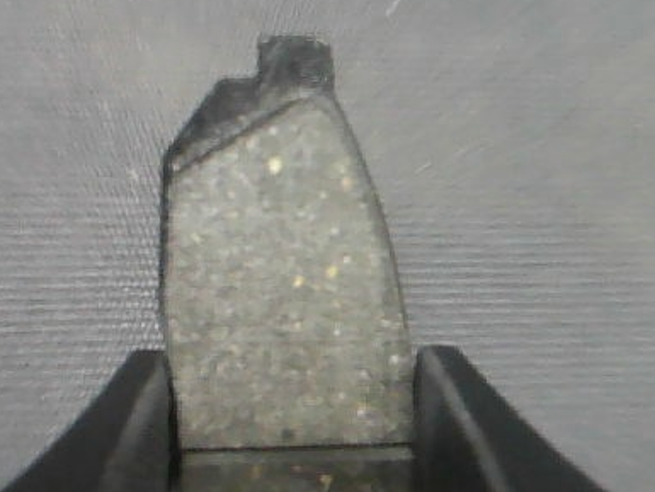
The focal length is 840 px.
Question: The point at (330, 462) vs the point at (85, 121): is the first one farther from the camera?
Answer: Nope

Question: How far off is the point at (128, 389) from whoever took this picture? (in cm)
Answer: 10.4

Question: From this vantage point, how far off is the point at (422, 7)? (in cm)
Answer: 23.4

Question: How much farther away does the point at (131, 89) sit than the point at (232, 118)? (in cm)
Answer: 9.6

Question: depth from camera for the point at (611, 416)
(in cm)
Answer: 23.0

